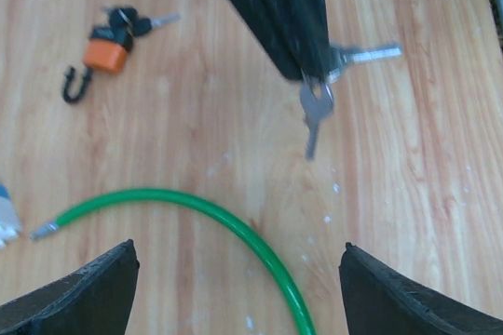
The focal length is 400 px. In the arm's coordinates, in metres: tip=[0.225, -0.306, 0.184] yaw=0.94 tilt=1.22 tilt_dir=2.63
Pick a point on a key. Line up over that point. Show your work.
Key: pixel (316, 103)
Where the gripper would land: (312, 295)
Error right in the picture: about 0.034 m
Error up in the picture: about 0.046 m
Picture right, in the arm's axes = (cos(yaw), sin(yaw)) = (cos(0.94), sin(0.94)) = (0.590, 0.808)
Picture up, in the arm's axes = (-sin(yaw), cos(yaw)) = (-0.808, 0.590)
Move = error right * picture right + error up * picture up = 0.034 * (0.590, 0.808) + 0.046 * (-0.808, 0.590) = (-0.017, 0.055) m
Goal = tip + move = (0.225, -0.306) + (-0.017, 0.055) = (0.208, -0.251) m
Distance to move = sqrt((-0.017)^2 + 0.055^2) = 0.058 m
Lined up already (within 0.02 m)? 0.058 >= 0.02, so no
